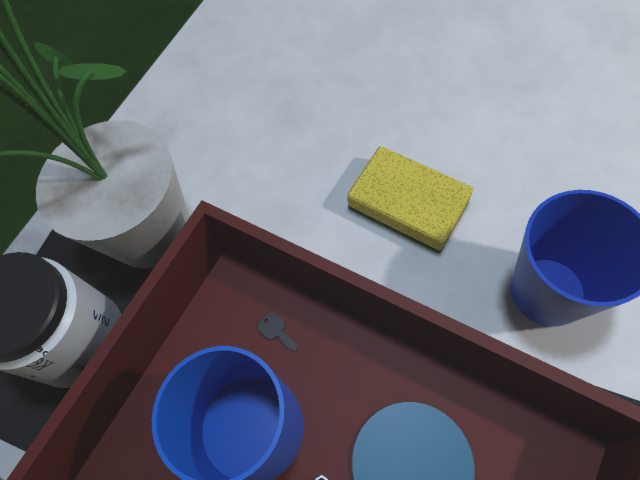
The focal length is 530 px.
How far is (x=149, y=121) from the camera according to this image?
1.917ft

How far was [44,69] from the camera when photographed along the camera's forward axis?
192.8 cm

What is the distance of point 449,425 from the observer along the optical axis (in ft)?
1.375

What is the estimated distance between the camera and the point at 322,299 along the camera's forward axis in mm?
476

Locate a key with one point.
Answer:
(275, 330)

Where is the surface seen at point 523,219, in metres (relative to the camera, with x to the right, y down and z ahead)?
(0.192, -0.019, 0.495)

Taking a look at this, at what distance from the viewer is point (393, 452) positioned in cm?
41.5

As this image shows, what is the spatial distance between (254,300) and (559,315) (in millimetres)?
256

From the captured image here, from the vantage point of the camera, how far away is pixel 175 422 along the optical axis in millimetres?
375

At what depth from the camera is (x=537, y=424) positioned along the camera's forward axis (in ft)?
1.369

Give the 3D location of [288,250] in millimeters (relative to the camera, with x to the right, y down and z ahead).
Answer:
(-25, 8, 420)

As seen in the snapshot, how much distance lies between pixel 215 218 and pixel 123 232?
7.3 centimetres

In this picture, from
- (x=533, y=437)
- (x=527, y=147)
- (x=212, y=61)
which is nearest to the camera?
(x=533, y=437)

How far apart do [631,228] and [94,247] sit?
0.417m

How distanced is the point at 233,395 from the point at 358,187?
21.7 cm

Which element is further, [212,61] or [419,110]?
[212,61]

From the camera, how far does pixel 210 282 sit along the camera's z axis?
493 mm

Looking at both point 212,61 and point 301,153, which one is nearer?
point 301,153
